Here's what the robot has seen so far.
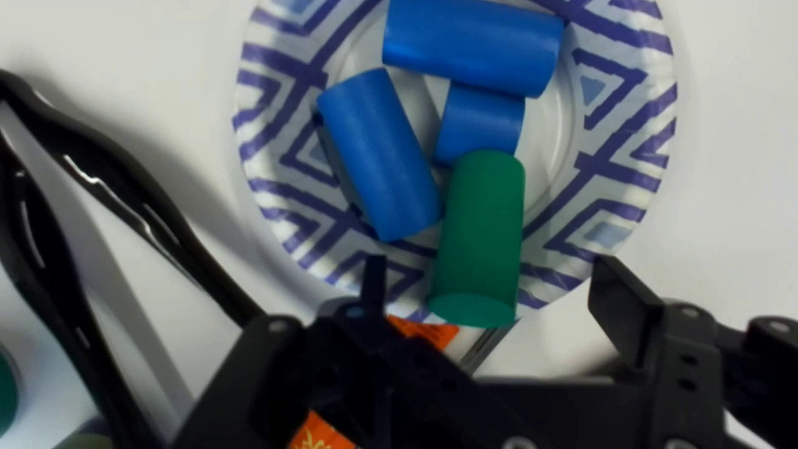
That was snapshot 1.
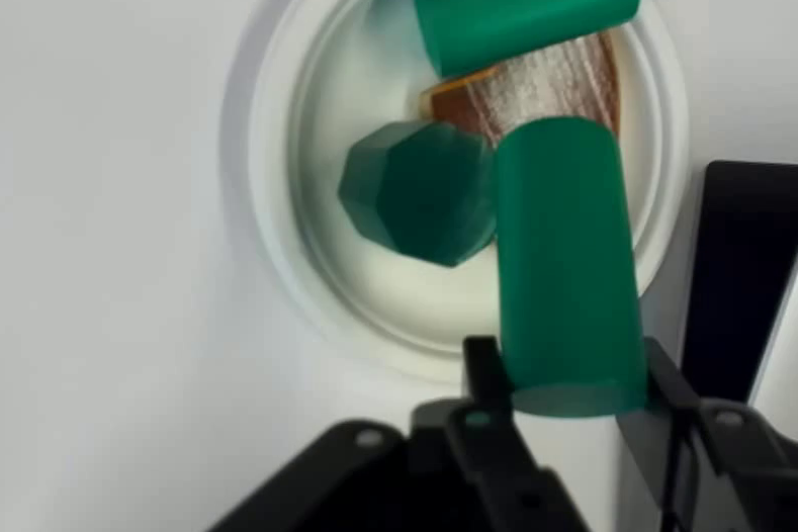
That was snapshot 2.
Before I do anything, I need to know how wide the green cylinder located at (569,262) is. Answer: 2.9 cm, roughly.
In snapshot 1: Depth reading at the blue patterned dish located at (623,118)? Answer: That's 16.4 cm.
